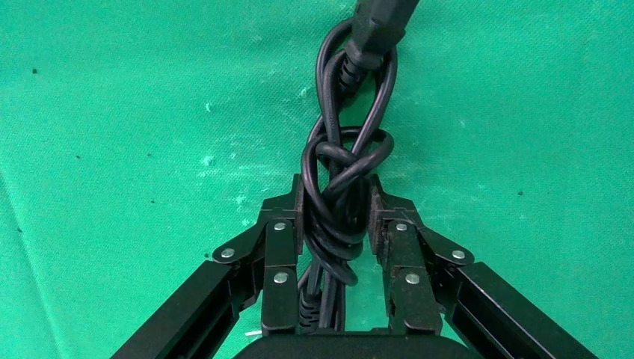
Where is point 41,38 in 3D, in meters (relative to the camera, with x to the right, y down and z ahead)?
(-0.167, -0.088, 0.195)

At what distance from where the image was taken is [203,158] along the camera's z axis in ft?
0.68

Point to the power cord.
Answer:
(345, 160)

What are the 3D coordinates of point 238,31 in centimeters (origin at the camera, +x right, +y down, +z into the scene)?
(-4.4, -8.5, 18.1)

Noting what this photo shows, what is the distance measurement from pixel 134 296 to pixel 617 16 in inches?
13.43

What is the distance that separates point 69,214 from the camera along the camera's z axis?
0.755 ft

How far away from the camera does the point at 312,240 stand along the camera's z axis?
0.16 meters

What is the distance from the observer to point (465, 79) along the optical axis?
0.572ft

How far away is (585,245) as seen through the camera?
0.19 metres

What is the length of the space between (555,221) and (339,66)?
158 millimetres

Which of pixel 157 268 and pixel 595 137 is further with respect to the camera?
pixel 157 268

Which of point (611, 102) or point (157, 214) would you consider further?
point (157, 214)

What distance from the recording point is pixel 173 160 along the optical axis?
0.687 ft

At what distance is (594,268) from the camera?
7.79 inches

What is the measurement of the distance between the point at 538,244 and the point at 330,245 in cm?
13.7

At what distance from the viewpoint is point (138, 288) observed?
0.24 meters

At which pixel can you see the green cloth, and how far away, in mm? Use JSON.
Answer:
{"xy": [113, 149], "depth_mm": 212}

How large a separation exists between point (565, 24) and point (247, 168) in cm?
18.8
